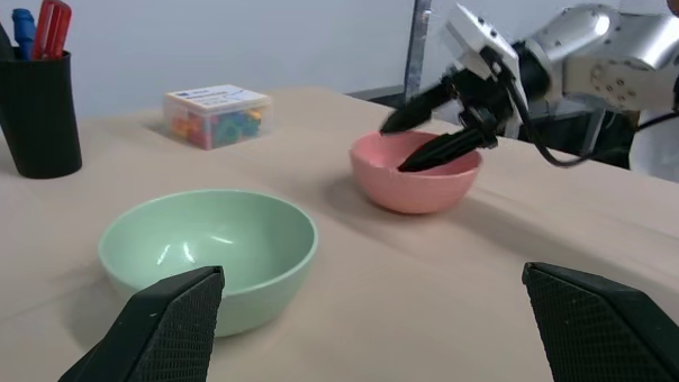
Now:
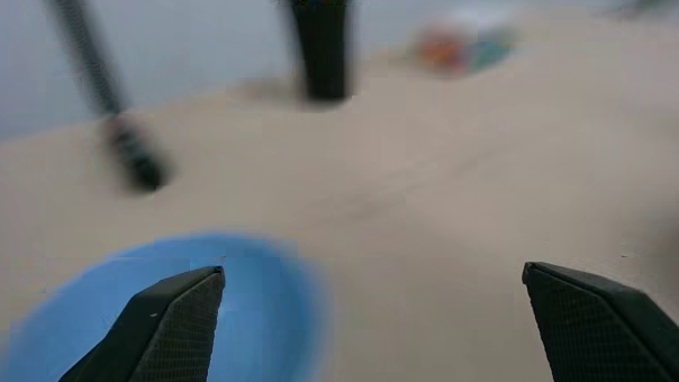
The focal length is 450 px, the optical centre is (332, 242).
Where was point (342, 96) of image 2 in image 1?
[70, 163]
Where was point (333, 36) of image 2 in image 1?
[48, 100]
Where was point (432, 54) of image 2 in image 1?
[182, 123]
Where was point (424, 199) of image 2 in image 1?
hidden
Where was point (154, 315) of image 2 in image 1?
on the gripper
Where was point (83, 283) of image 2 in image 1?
out of view
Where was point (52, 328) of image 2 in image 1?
out of view
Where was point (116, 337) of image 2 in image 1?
on the gripper
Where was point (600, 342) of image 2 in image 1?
on the gripper
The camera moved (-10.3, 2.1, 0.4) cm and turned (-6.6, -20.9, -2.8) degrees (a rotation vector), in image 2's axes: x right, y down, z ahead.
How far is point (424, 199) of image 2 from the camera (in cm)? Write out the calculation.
Match in image 1: hidden, so can't triangulate
Depth ≈ 35.2 cm
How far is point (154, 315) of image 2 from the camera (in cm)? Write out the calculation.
Match in image 1: it moves with the camera, so can't triangulate
Depth ≈ 7.1 cm
